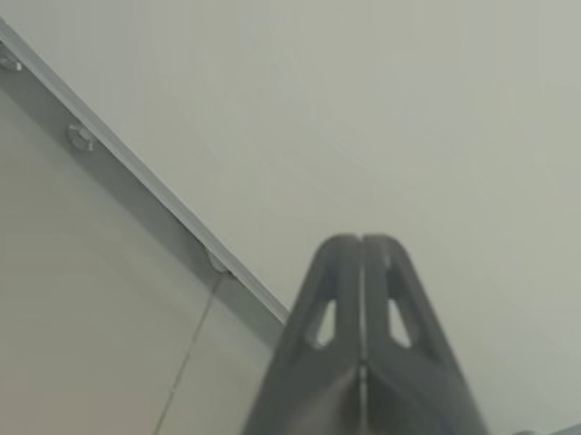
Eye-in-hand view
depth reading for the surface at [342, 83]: 28.8in
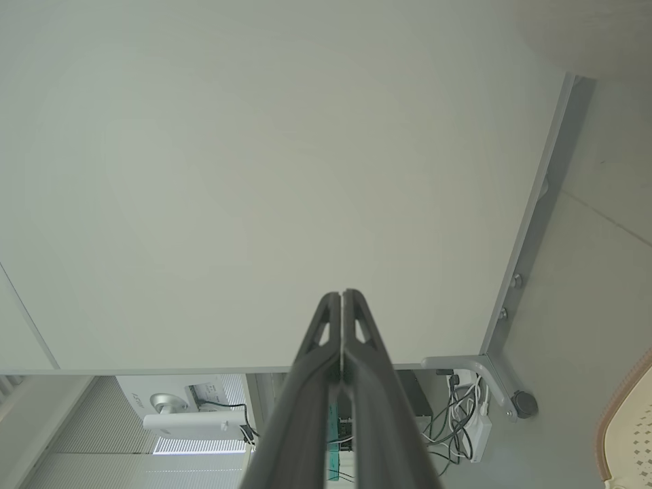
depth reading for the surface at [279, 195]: 27.3in
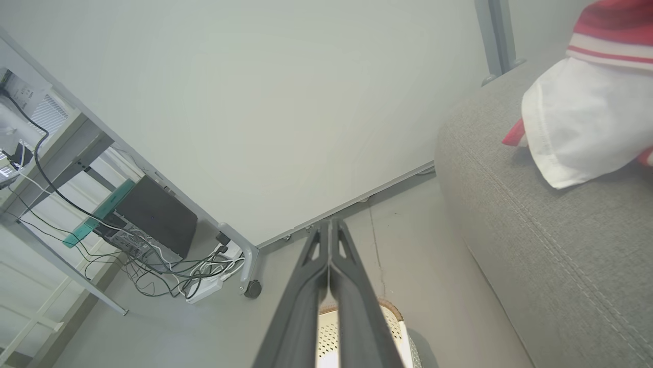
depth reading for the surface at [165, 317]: 46.1in
